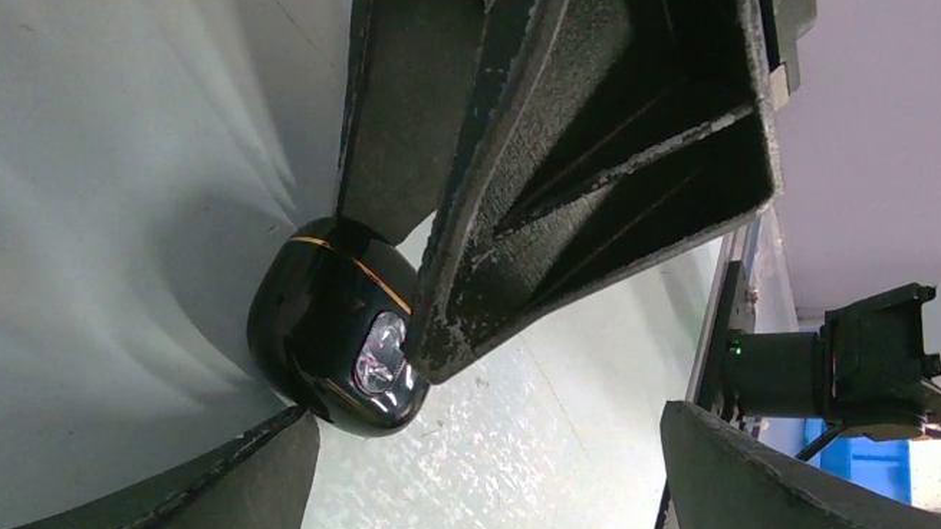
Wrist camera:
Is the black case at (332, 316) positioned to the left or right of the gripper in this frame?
Relative to the end effector, the black case at (332, 316) falls on the left.
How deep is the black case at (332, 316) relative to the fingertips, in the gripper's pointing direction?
In the pointing direction, the distance still to close between the jaws and the black case at (332, 316) is 1.0 centimeters.
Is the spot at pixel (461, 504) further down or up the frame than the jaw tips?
The spot at pixel (461, 504) is further down in the frame.
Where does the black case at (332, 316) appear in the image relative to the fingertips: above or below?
In the image, the black case at (332, 316) is above the fingertips.
